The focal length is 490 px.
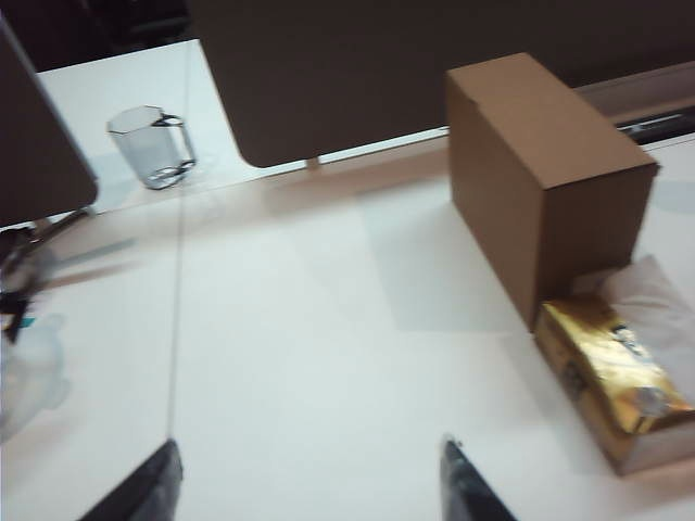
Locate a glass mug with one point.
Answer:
(152, 145)

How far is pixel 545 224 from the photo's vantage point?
0.39 m

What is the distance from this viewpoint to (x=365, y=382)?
18.31 inches

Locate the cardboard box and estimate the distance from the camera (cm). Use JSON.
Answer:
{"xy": [544, 179], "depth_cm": 37.2}

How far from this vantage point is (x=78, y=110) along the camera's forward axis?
3.402 feet

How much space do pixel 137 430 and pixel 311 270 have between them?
0.24 m

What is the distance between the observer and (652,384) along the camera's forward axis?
0.36m

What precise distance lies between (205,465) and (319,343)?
0.15m

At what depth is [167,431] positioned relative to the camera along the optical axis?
1.494 ft

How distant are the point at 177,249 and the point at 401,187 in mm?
314

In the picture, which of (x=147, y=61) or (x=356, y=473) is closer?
(x=356, y=473)

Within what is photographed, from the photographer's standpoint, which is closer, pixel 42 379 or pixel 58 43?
pixel 42 379

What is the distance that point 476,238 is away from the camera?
1.900 ft

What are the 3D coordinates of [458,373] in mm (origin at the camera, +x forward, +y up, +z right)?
(458, -104, 95)

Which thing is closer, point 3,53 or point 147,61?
point 3,53

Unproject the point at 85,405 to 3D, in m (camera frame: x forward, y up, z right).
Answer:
(0.489, -0.142, -0.268)

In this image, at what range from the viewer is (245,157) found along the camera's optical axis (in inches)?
27.81

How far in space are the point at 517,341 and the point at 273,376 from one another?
0.787 feet

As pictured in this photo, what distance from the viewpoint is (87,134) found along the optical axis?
945 millimetres
